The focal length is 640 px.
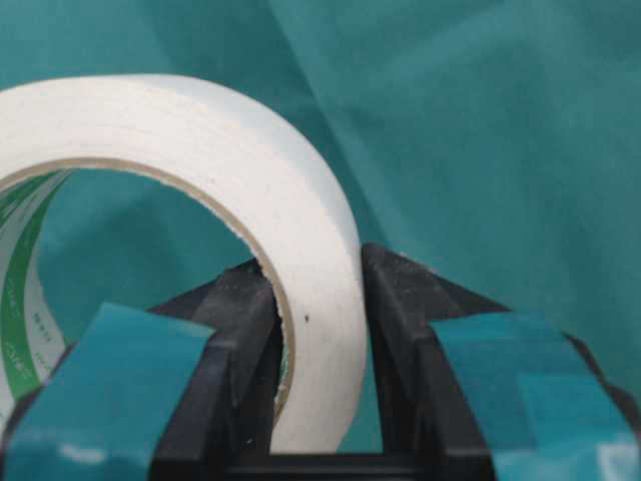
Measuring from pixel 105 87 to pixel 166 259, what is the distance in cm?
19.4

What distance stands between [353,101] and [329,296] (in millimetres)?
177

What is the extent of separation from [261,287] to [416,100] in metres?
0.185

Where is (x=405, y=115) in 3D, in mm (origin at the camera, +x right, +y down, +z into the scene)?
(42, -53, 282)

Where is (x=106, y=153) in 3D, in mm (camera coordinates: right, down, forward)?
(-36, -15, 113)

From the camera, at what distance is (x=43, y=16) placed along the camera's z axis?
0.304m

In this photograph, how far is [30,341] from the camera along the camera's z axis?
0.551 feet

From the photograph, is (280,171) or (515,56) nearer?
(280,171)

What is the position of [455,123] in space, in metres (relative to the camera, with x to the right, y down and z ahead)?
(0.064, -0.049, 0.279)

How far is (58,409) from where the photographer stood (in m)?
0.072

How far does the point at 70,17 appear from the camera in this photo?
30.2 centimetres

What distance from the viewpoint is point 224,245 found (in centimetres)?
29.5

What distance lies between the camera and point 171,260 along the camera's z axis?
11.77 inches

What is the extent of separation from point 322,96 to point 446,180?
0.067 metres

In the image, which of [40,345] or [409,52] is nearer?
[40,345]

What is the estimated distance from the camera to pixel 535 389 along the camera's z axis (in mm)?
76

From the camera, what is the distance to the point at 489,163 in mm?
277

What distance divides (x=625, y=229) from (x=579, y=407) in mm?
224

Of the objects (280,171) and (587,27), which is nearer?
(280,171)

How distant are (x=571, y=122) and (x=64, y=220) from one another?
235mm

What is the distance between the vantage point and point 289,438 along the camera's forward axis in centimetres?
13.3

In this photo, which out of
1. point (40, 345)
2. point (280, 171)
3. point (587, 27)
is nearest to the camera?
point (280, 171)

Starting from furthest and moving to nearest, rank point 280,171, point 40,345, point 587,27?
point 587,27 → point 40,345 → point 280,171
